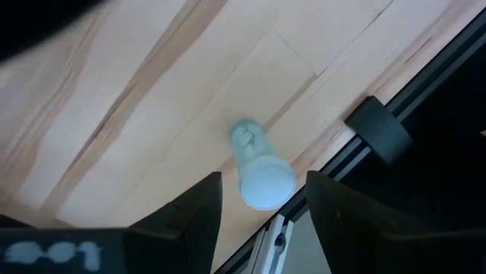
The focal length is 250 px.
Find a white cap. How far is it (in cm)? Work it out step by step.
Pixel: (267, 177)
Edges: (239, 183), (295, 183)
Size in pixels = 295 - 239 = 56 px
Actual size ≈ 2.9 cm
Depth = focal length · actual size / size in pixels = 250 · 2.9 / 56 = 12.9 cm
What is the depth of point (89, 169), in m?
0.169
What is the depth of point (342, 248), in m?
0.076
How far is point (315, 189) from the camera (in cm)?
9.4
